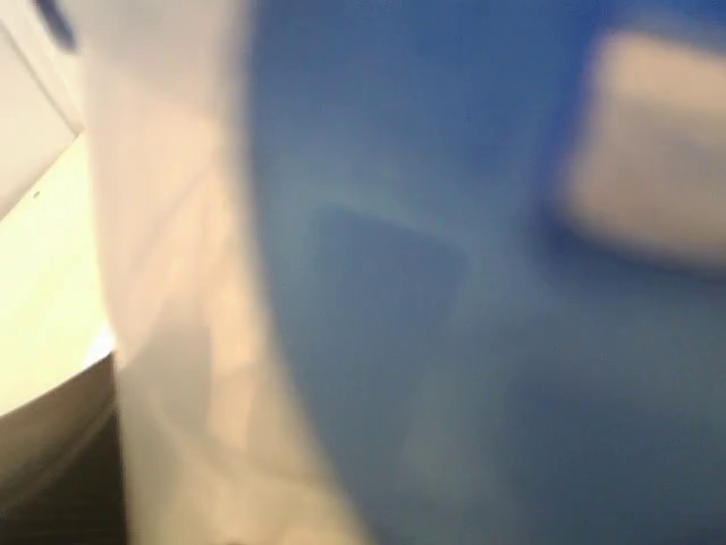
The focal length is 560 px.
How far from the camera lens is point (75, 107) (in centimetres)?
71.1

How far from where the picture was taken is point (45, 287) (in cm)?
39.6

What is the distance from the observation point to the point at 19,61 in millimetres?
641

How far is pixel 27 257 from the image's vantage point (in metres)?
0.445

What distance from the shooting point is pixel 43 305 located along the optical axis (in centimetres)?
37.6

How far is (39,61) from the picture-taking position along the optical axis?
66.8cm

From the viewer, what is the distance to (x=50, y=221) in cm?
48.6

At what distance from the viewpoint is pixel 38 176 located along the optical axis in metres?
0.599

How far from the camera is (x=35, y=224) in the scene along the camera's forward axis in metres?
0.493
